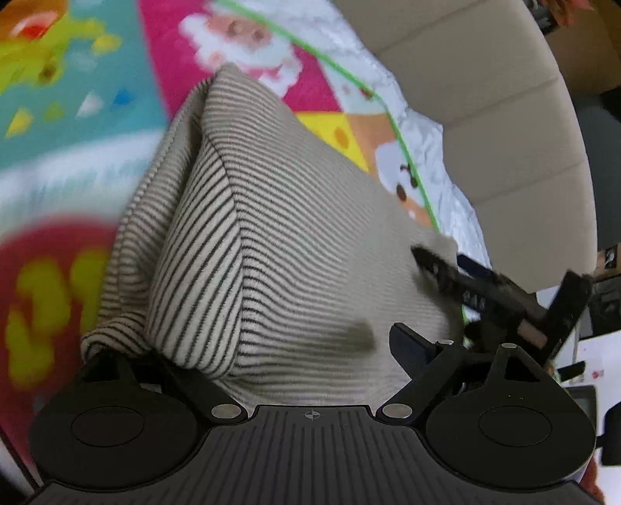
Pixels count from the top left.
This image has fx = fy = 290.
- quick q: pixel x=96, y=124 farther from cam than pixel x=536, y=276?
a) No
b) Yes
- a) No
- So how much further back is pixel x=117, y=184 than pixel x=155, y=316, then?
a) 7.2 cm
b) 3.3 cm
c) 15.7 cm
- b) 3.3 cm
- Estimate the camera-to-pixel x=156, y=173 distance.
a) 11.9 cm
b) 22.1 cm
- a) 11.9 cm
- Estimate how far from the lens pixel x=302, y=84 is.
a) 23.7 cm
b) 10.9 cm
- a) 23.7 cm
